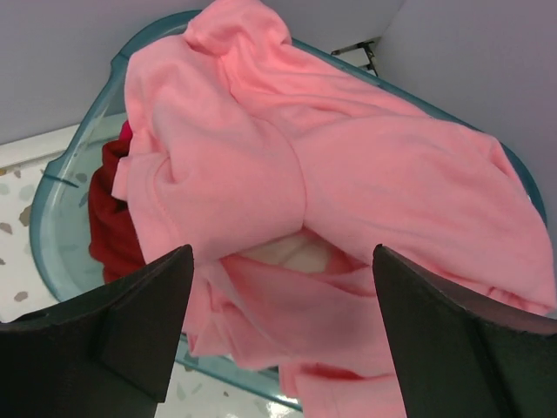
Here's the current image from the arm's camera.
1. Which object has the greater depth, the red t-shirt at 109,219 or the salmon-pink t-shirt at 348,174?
the red t-shirt
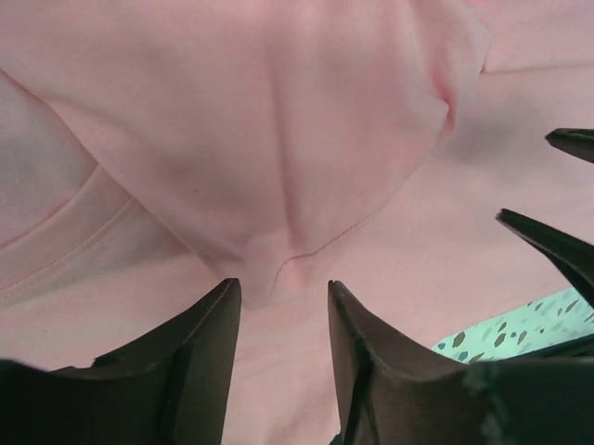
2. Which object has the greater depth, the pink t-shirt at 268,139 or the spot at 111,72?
the pink t-shirt at 268,139
